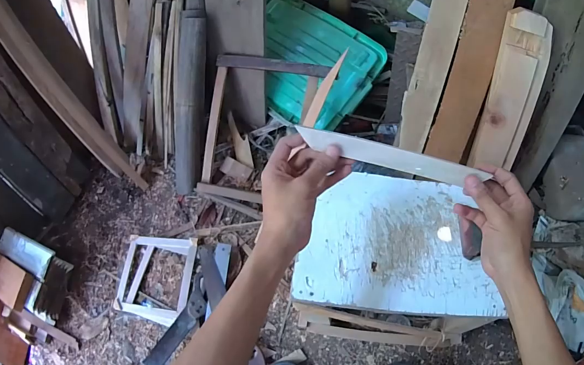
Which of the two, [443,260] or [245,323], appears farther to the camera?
[443,260]

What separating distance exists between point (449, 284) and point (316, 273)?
207 mm

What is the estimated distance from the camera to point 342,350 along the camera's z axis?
2.432ft

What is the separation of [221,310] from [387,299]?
27.0 centimetres

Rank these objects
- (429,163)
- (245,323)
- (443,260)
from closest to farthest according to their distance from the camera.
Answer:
(245,323)
(429,163)
(443,260)

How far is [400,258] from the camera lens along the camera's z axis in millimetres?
493

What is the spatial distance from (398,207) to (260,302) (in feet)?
1.043

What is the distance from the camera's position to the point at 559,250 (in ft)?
2.389

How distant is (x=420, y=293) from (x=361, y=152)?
247 millimetres

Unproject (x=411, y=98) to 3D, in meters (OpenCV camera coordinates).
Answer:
(0.302, -0.222, 0.815)

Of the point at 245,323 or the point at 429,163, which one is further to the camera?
the point at 429,163

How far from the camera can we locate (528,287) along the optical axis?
0.875 ft

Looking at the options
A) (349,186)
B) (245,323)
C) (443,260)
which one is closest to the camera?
(245,323)

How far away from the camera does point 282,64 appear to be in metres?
0.911

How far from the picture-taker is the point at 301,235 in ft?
1.114

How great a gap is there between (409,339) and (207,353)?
62.1 cm

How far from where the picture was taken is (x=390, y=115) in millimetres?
1050

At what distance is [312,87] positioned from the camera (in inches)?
36.44

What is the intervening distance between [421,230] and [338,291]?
0.550 feet

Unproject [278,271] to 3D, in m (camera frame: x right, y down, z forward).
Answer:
(-0.014, 0.086, 0.323)

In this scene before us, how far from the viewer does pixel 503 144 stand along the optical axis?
742 millimetres

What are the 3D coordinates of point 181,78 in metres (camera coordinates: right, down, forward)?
(-0.324, -0.304, 0.912)
